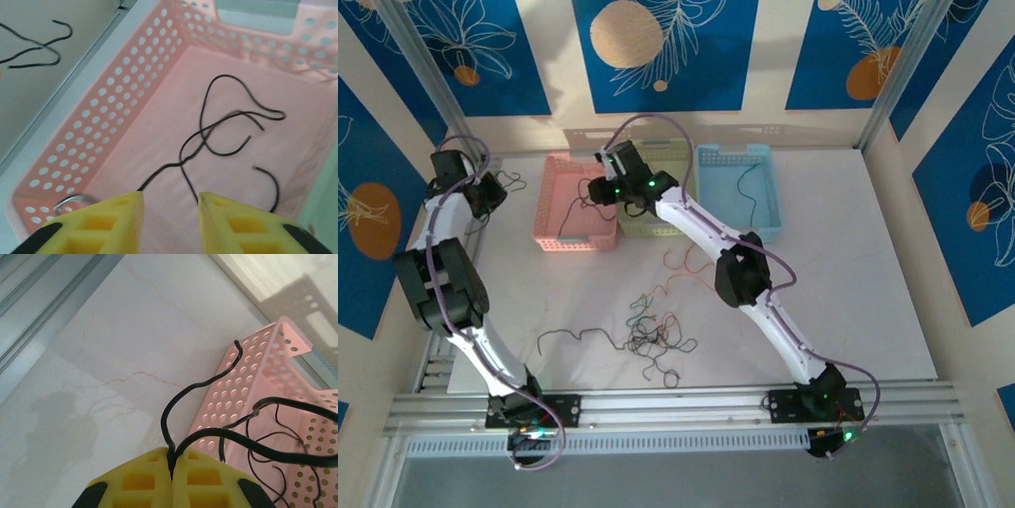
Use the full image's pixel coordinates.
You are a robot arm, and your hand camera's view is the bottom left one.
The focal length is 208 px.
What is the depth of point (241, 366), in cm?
22.5
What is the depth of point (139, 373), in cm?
22.5
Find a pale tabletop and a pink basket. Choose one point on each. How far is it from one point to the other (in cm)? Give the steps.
Pale tabletop: at (105, 333), depth: about 21.2 cm
Pink basket: at (248, 386), depth: about 19.3 cm
Difference across the image: about 14.9 cm
Depth difference = 21.2 - 19.3 = 1.9 cm
Distance = sqrt(difference across the image^2 + depth difference^2) = sqrt(14.9^2 + 1.9^2) = 15.0 cm
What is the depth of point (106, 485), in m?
0.062
